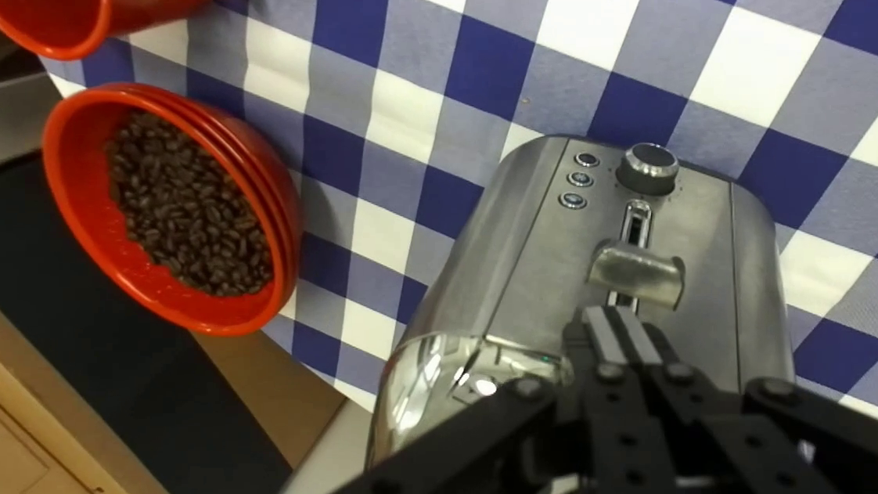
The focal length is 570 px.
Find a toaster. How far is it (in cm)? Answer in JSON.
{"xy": [606, 225], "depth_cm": 23.8}
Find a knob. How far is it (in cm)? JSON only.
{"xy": [648, 167], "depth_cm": 25.4}
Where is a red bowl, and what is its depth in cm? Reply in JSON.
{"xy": [88, 116], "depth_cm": 32.4}
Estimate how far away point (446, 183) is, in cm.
34.8
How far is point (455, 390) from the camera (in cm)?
19.1
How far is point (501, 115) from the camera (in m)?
0.32
